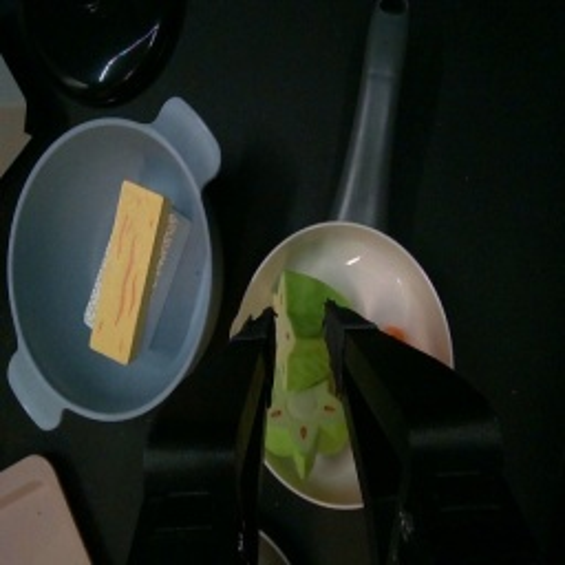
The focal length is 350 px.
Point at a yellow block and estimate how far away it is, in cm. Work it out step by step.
Location: (140, 224)
Edge pixels: (103, 267), (153, 278)
Apparent size = sqrt((153 - 103)^2 + (278 - 267)^2) = 51 px
True size: about 2.8 cm
Distance = focal length * true size / apparent size = 350 * 2.8 / 51 = 19.2 cm
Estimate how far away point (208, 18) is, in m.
0.22
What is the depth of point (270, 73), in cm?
21.2
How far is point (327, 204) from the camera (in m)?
0.20
